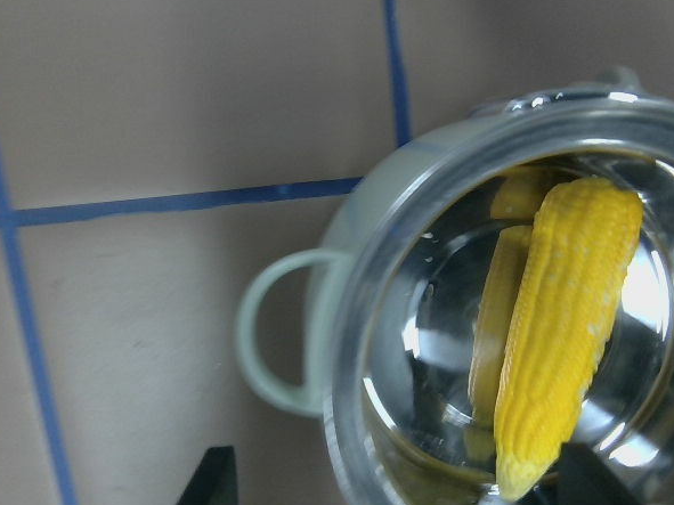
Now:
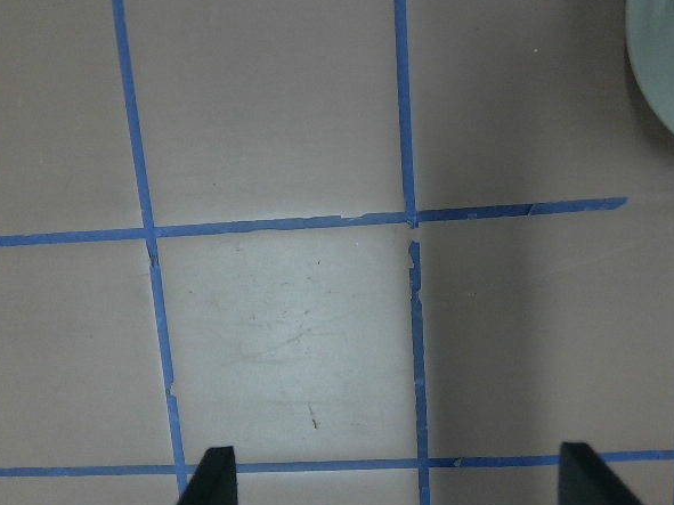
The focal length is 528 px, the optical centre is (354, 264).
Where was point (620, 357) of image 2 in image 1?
out of view
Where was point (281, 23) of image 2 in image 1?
out of view
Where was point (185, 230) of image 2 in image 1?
out of view
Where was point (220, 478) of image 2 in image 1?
on the gripper
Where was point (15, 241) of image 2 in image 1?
out of view
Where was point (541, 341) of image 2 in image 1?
out of view
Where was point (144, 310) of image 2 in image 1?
out of view
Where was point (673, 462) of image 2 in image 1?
out of view
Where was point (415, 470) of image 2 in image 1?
out of view
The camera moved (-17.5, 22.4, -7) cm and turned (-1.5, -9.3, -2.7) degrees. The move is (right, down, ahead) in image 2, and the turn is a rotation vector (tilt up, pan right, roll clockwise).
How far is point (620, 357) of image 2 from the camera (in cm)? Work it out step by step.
Same point in image 1: out of view, so can't triangulate
Depth by eye ≈ 47.8 cm
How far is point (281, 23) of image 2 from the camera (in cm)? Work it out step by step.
Same point in image 1: out of view, so can't triangulate
Depth by eye ≈ 44.2 cm
